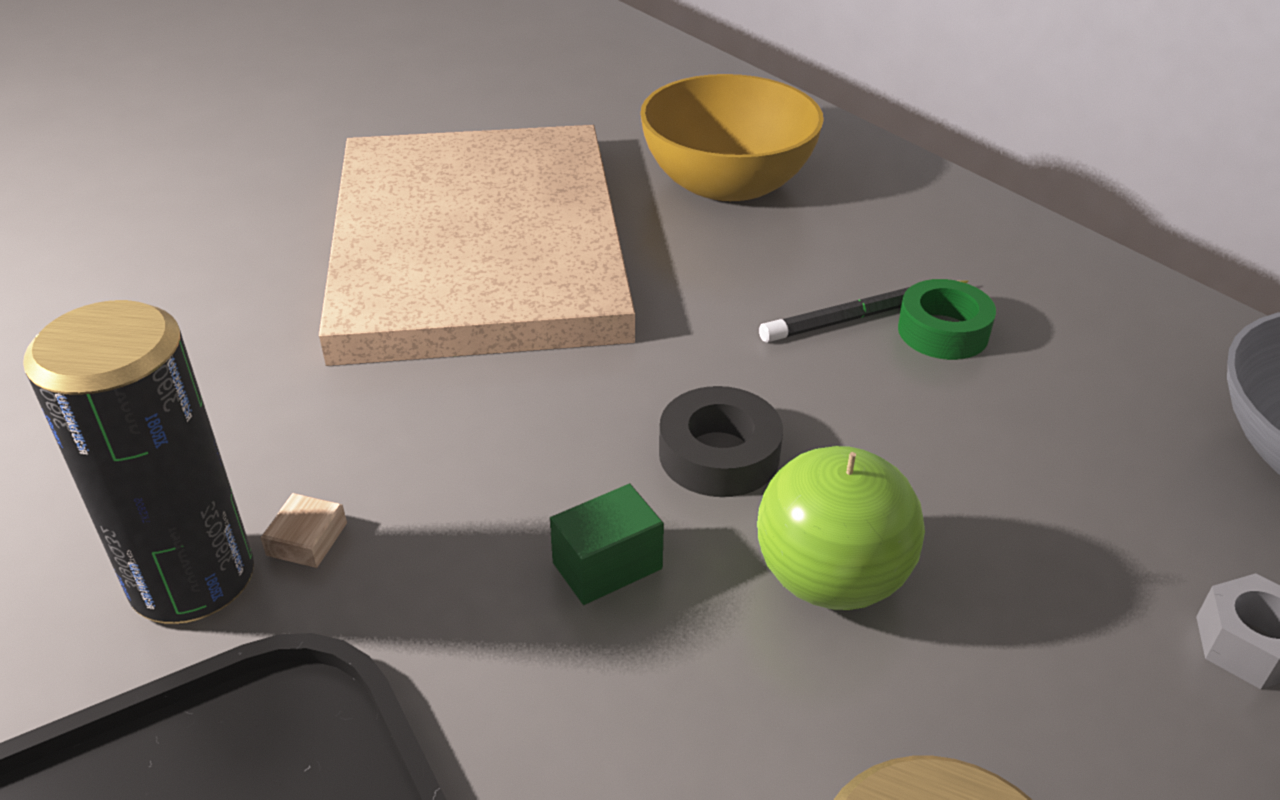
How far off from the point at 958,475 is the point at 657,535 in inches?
6.36

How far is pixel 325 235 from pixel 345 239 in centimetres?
5.0

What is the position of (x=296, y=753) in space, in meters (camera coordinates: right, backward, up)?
(-0.129, -0.423, -0.133)

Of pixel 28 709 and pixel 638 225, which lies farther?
pixel 638 225

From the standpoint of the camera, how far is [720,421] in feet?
1.84

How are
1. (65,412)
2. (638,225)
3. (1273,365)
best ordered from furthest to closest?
1. (638,225)
2. (1273,365)
3. (65,412)

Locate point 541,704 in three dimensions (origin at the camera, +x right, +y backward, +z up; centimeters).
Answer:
(-3.9, -44.3, -12.0)

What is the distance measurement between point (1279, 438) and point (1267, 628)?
0.283 ft

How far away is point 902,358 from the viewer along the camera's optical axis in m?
0.61

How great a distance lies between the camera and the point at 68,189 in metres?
0.74

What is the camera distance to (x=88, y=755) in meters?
0.42

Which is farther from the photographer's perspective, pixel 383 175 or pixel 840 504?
pixel 383 175

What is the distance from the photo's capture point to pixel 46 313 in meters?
0.64

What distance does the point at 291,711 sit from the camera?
1.432ft

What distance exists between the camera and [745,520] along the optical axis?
52.0cm

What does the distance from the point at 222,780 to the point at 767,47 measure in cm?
99.9

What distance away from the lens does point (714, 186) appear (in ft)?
2.31
